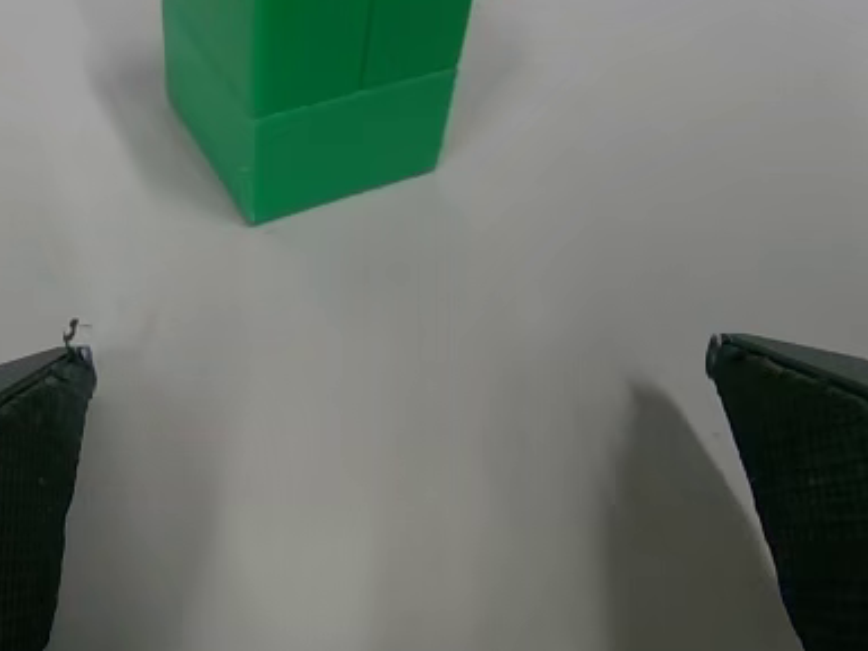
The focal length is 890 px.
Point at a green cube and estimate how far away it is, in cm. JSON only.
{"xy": [316, 12], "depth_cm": 10.2}
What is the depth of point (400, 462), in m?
0.102
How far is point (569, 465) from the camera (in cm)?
10.3
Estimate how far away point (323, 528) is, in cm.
9.6
